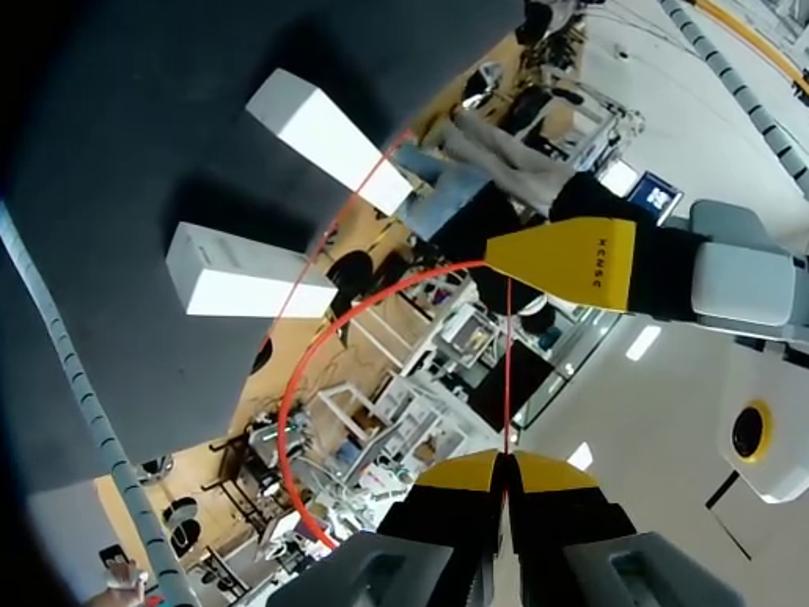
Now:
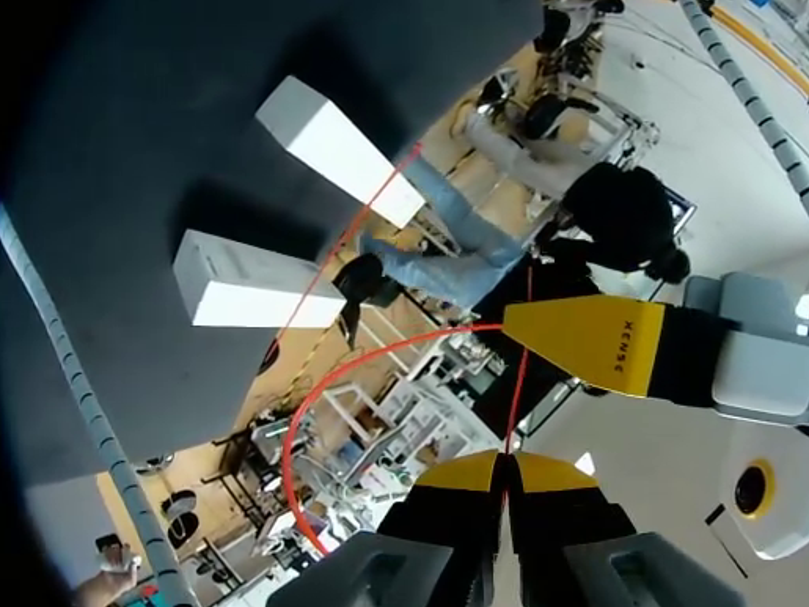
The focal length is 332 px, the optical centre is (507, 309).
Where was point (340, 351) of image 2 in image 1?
[333, 351]
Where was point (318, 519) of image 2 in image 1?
[319, 521]
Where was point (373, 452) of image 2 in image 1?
[370, 450]
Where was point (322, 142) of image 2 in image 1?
[312, 127]
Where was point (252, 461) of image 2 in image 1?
[250, 465]
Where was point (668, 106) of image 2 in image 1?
[652, 94]
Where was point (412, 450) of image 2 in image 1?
[409, 448]
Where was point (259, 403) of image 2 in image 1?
[255, 406]
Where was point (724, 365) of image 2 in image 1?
[700, 275]
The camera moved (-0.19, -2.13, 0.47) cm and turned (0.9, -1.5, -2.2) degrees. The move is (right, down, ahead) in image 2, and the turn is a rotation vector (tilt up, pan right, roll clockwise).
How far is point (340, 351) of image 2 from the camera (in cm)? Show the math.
Match in image 1: (333, 351)
Lens distortion: too large to triangulate
Estimated depth ≈ 260.1 cm
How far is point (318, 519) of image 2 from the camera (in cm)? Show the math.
Match in image 1: (319, 521)
Lens distortion: too large to triangulate
Estimated depth ≈ 175.2 cm
